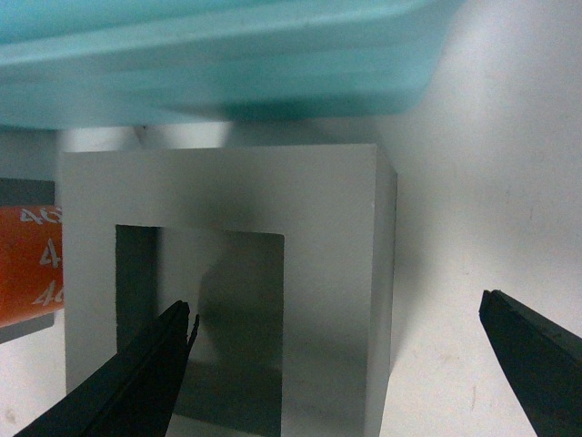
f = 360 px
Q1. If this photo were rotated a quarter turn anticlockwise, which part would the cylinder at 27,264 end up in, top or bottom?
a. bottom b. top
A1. a

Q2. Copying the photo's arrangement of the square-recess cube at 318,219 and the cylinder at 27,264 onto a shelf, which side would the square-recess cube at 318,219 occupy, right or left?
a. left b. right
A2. b

